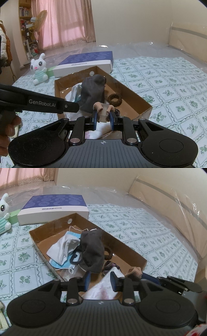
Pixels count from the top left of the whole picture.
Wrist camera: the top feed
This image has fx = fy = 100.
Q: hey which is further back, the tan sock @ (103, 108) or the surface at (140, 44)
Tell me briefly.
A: The surface at (140, 44) is the farther one.
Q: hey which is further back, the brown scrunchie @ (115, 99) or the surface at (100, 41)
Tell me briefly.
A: The surface at (100, 41) is the farther one.
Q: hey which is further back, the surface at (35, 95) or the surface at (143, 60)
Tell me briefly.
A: The surface at (143, 60) is the farther one.
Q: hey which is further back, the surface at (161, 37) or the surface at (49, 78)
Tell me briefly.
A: The surface at (161, 37) is the farther one.
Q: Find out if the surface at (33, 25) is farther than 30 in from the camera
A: yes
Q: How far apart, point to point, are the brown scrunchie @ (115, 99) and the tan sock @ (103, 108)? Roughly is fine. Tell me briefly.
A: Straight line: 8 in.
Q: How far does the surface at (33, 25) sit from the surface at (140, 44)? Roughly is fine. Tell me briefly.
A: ~73 in
